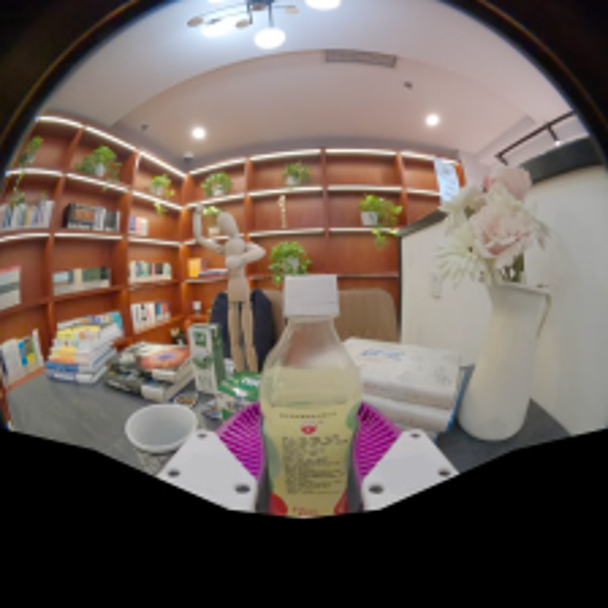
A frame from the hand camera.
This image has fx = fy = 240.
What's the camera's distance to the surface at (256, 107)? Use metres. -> Approx. 1.489 m
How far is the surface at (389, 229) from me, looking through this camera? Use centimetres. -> Approx. 212.5 cm
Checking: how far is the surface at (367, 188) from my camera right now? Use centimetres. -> Approx. 215.8 cm
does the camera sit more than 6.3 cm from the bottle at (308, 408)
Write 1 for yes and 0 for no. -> 1
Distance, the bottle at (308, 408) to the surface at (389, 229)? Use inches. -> Approx. 90.9 in
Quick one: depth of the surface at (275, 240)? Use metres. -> Approx. 2.422 m
